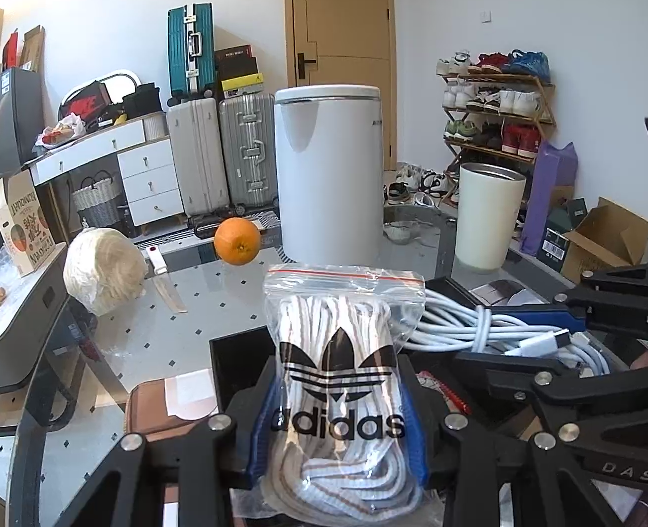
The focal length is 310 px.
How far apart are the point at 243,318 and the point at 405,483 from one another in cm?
26.0

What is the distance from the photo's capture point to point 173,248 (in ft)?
1.52

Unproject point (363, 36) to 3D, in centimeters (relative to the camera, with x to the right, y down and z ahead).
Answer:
(28.3, -183.8, 195.7)

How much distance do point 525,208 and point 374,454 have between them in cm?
161.2

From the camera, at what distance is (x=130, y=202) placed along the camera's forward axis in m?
1.56

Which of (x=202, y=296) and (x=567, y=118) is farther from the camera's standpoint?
(x=567, y=118)

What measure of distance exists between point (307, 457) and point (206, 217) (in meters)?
1.88

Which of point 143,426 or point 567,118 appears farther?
point 567,118

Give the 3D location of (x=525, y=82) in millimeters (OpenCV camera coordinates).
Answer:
(958, -909, 1055)

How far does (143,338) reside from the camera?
0.28 metres

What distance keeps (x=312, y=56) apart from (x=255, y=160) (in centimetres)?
102.7

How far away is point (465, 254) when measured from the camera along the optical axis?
352mm

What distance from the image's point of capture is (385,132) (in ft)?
8.04

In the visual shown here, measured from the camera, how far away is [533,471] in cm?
4.9

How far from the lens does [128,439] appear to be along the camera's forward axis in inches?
2.44

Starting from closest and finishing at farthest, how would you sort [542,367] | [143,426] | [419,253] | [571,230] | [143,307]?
[542,367] → [143,426] → [143,307] → [419,253] → [571,230]

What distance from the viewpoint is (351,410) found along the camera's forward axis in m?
0.09

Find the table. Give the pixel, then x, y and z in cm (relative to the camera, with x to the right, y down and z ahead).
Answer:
(182, 322), at (-15.4, 6.2, 30.3)

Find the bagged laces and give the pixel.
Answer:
(341, 352)
